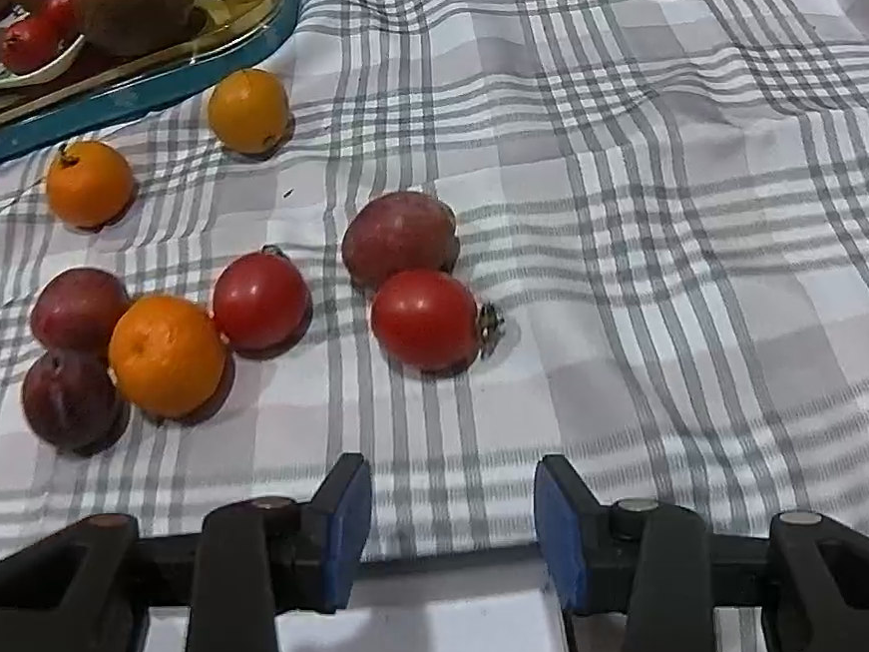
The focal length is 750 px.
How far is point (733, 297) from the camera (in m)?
0.24
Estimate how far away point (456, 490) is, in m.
0.22
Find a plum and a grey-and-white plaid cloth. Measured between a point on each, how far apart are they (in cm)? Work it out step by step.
Plum: pixel (402, 232), depth ≈ 25.1 cm
Grey-and-white plaid cloth: pixel (834, 173), depth ≈ 26.8 cm
Difference across the image ≈ 17.2 cm
Depth difference = 26.8 - 25.1 = 1.7 cm
Straight-line distance = sqrt(difference across the image^2 + depth difference^2) = sqrt(17.2^2 + 1.7^2) = 17.3 cm
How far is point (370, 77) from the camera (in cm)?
36.4
